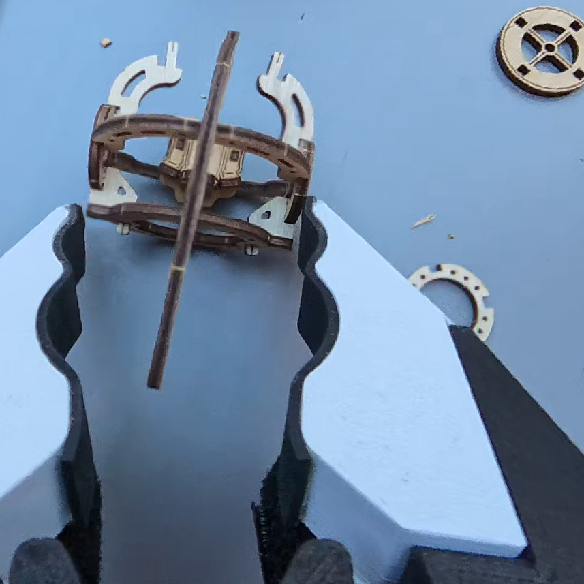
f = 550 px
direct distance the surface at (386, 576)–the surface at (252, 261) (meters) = 0.101
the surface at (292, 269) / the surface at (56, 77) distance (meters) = 0.095
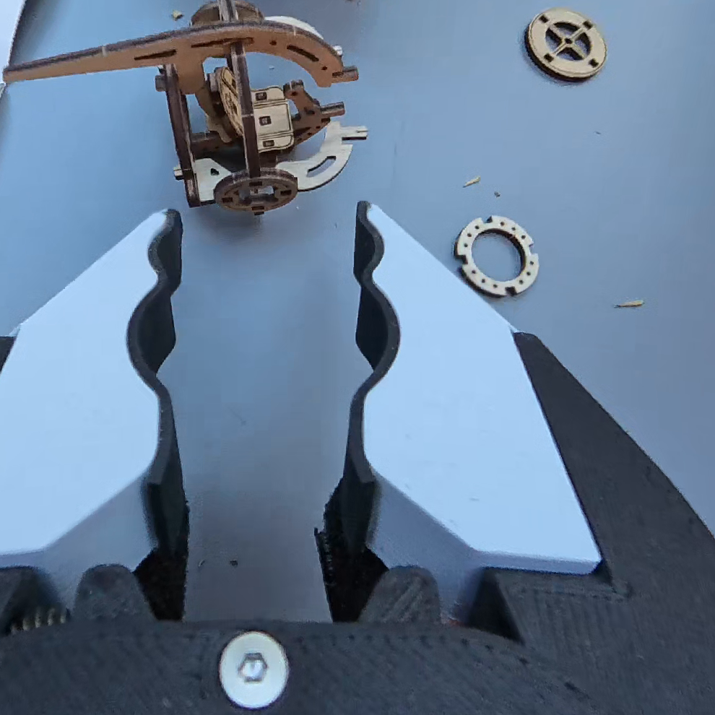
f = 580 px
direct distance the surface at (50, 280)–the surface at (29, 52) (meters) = 0.076
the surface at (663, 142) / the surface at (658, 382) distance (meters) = 0.085
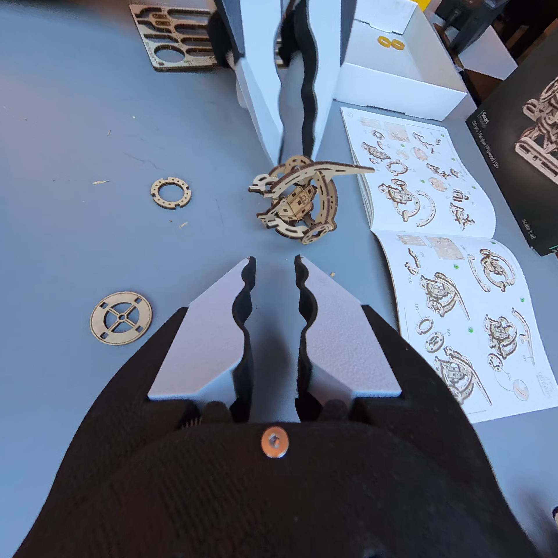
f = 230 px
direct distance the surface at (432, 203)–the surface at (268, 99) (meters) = 0.171
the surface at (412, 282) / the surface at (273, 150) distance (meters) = 0.144
